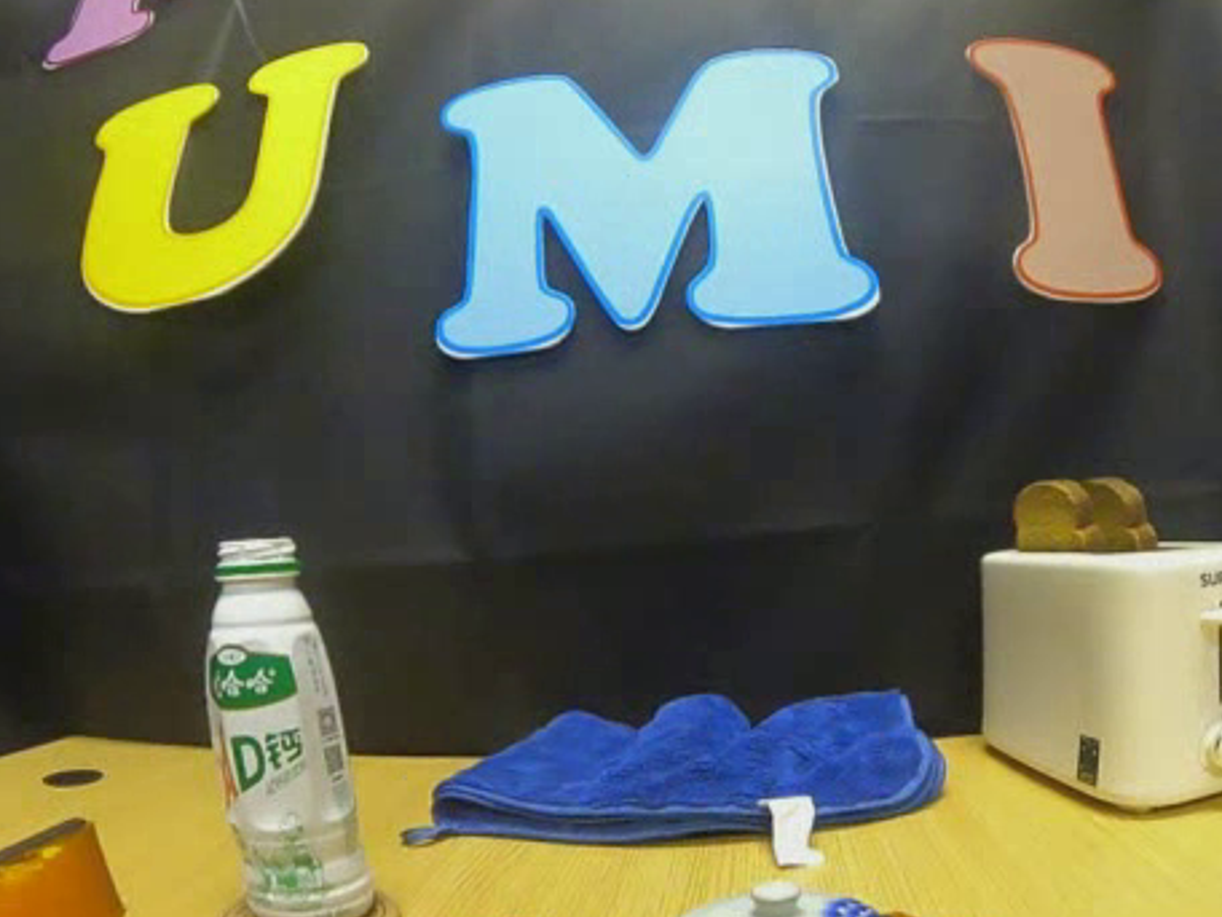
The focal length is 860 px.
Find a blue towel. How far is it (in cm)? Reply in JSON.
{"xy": [598, 781], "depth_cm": 47.4}
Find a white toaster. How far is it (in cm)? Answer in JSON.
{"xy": [1124, 628], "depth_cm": 40.2}
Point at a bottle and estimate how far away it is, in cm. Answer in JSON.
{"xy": [266, 668], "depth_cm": 31.7}
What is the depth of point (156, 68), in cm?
65.0
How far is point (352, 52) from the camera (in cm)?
64.9
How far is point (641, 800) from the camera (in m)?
0.448
